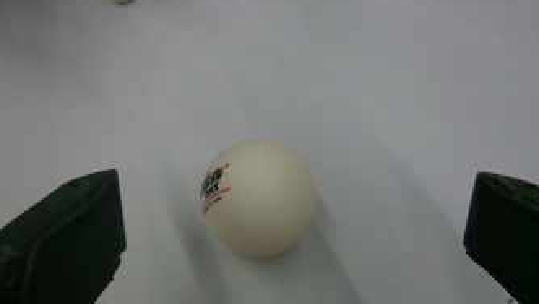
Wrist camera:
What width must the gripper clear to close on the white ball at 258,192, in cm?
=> 4 cm
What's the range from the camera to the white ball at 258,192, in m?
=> 0.10 m
